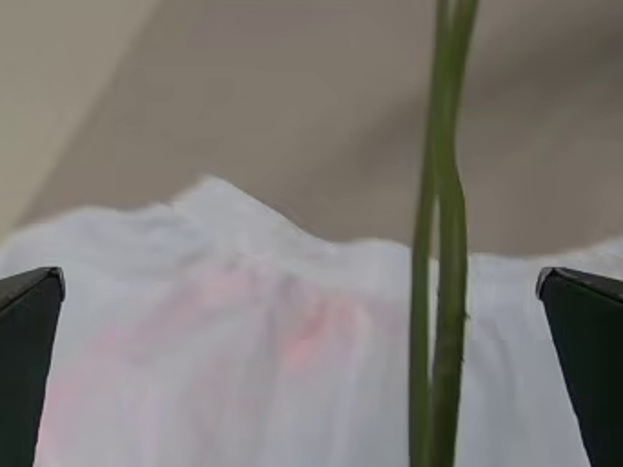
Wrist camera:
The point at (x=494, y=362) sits 28.5 cm from the camera.
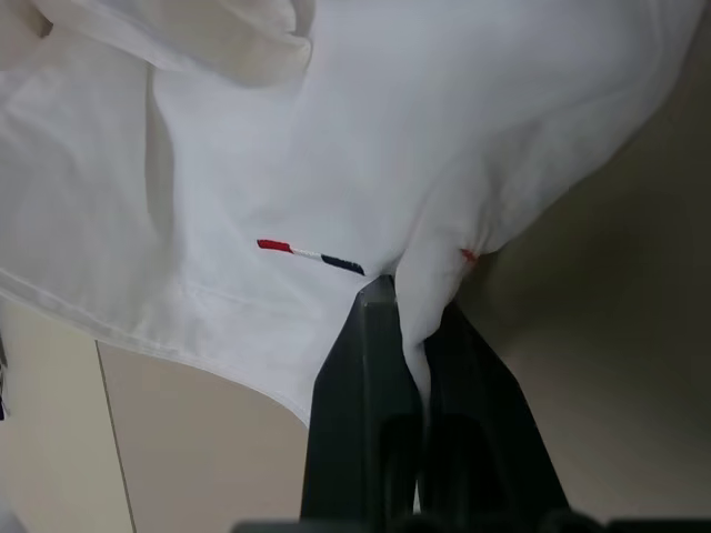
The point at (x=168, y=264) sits 15.2 cm from the camera.
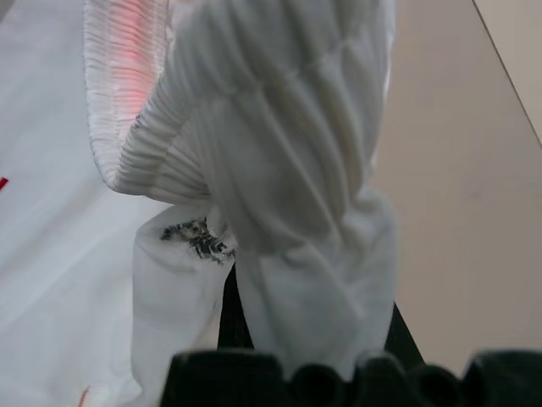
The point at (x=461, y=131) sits 24.4 cm from the camera.
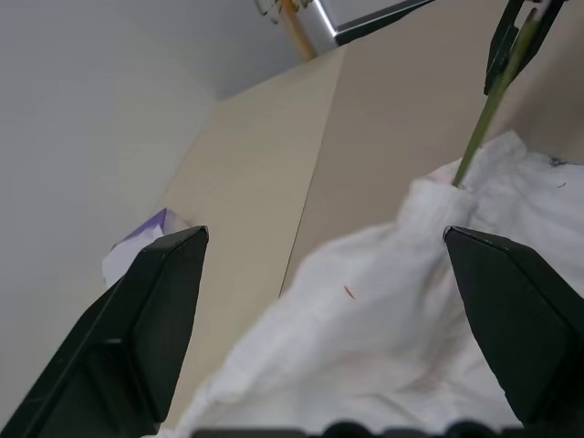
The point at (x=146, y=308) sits 6.4 cm from the camera.
